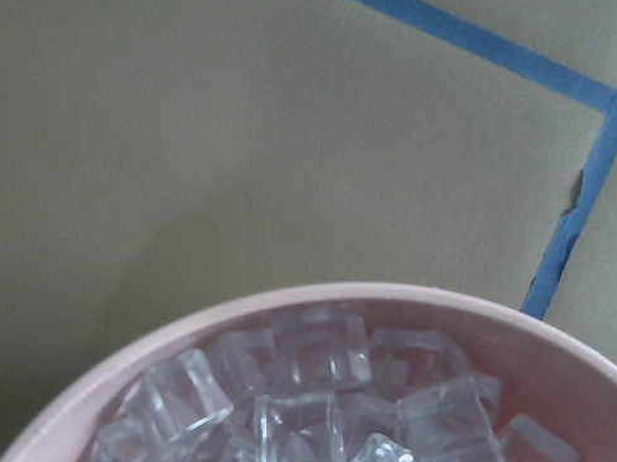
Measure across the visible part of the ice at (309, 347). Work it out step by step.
Real span ≈ 2.7 cm
Edges: (275, 347), (367, 347)
Apparent span = 367 − 275 = 92 px
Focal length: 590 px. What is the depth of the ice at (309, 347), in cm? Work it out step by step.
Depth = focal length × real span ÷ apparent span = 590 × 2.7 ÷ 92 = 17.3 cm
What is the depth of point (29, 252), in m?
0.23
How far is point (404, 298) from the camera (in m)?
0.13
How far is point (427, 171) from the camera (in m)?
0.23
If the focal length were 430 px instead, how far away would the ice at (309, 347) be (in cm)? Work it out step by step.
Depth = focal length × real span ÷ apparent span = 430 × 2.7 ÷ 92 = 12.6 cm
